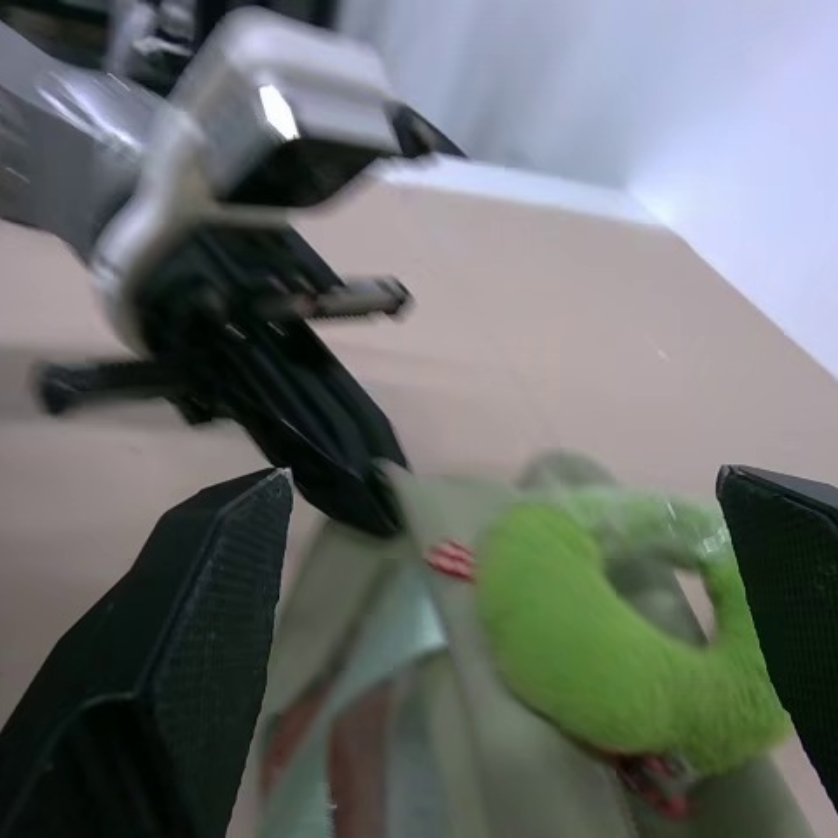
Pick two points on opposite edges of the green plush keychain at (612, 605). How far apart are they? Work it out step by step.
Real span ≈ 5.7 cm
Edge pixels: (575, 493), (662, 753)
Span in pixels = sqrt((662 - 575)^2 + (753 - 493)^2) = 274 px
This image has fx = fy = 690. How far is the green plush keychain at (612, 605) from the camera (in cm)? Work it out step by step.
Depth = focal length * real span / span in pixels = 690 * 5.7 / 274 = 14.4 cm
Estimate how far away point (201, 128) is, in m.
0.176
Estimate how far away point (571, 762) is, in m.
0.130
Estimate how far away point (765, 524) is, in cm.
9.1
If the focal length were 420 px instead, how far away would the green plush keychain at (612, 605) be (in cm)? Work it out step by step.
Depth = focal length * real span / span in pixels = 420 * 5.7 / 274 = 8.7 cm
